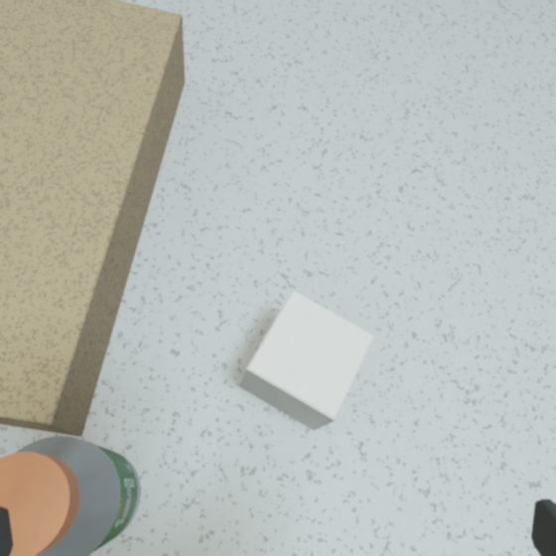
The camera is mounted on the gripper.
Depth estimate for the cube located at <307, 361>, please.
23.9 centimeters.
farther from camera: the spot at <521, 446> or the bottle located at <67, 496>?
The spot at <521, 446>.
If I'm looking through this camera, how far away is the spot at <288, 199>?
33.5 centimeters.
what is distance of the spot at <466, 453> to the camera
28.3 centimeters.
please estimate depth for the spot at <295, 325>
24.6 centimeters.
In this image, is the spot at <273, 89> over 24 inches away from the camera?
No.
